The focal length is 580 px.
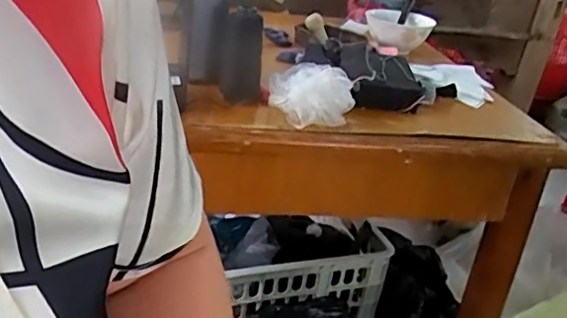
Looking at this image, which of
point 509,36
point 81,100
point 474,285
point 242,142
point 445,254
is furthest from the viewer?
point 509,36

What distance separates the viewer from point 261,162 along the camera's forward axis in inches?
26.70

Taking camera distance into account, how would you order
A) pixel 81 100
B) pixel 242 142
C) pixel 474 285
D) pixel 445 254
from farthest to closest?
pixel 445 254
pixel 474 285
pixel 242 142
pixel 81 100

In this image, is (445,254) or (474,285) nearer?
(474,285)

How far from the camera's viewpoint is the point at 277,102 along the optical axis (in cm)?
67.3

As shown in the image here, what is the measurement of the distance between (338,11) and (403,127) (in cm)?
57.9

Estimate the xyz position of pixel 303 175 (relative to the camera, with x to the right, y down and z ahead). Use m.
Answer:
(0.024, 0.019, 0.678)

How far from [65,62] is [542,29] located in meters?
1.485

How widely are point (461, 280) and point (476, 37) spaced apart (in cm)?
57.0

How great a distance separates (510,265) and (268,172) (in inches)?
14.91

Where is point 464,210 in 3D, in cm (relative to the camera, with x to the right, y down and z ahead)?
(22.4, 6.4, 71.7)

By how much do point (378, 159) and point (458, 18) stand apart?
2.841 ft

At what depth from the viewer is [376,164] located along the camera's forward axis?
675mm

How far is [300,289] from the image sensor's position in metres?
0.984

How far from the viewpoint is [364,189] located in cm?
67.6

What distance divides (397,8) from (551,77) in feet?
5.277

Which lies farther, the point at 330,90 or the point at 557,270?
the point at 557,270

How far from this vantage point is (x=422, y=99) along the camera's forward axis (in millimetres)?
753

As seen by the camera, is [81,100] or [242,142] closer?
[81,100]

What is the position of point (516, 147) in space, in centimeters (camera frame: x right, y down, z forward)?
(28.5, -1.4, 71.2)

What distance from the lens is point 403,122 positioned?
0.719m

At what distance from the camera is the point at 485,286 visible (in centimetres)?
83.3

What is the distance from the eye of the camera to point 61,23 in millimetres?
210
